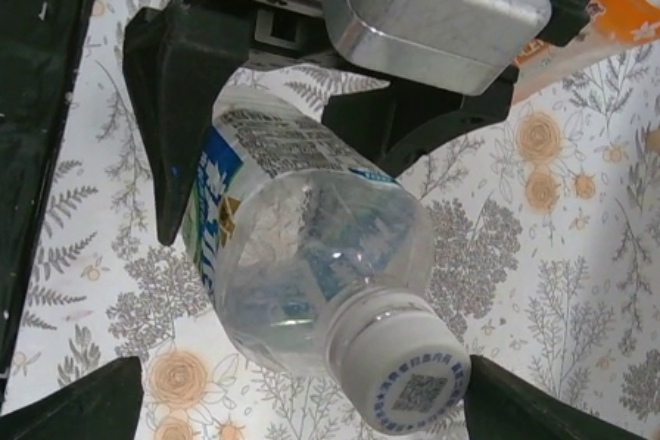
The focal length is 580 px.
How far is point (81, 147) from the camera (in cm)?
37.8
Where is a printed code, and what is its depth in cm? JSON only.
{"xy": [420, 392], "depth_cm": 13.5}
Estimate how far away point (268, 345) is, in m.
0.173
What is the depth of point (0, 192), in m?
0.373
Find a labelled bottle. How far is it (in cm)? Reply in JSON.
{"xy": [310, 246], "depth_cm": 16.2}
